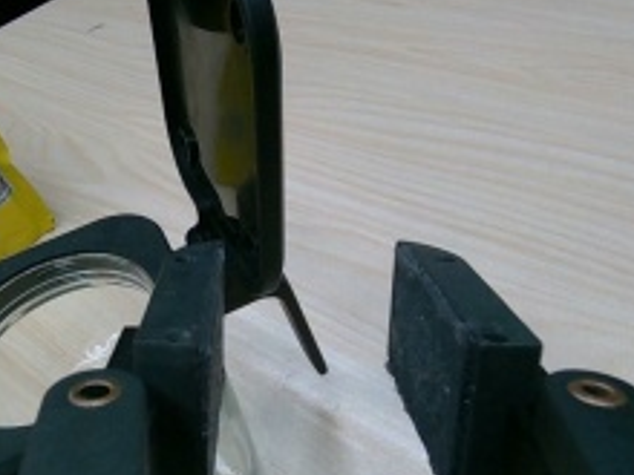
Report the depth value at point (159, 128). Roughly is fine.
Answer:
Roughly 38 cm
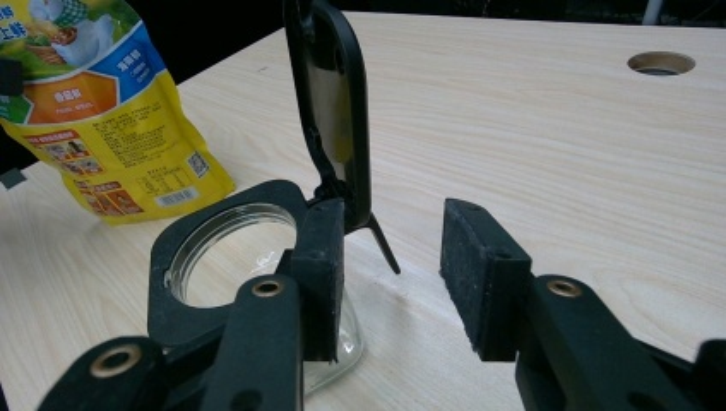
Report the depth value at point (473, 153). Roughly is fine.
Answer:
Roughly 30 cm
